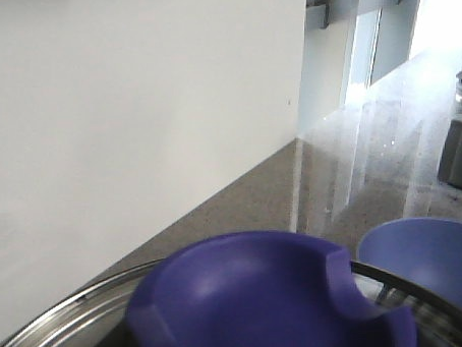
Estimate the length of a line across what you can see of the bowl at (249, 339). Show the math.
True size: about 5.7 cm
Endpoints: (136, 339), (415, 339)
Size in the image = 415 - 136 = 279 px
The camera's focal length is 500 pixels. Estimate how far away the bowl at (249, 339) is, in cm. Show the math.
Depth = focal length * true size / size in the image = 500 * 5.7 / 279 = 10.2 cm
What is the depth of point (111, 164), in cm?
43.0
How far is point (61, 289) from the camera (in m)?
0.417
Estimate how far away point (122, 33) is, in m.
0.403
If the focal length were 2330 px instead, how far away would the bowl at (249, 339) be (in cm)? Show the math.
Depth = focal length * true size / size in the image = 2330 * 5.7 / 279 = 47.6 cm
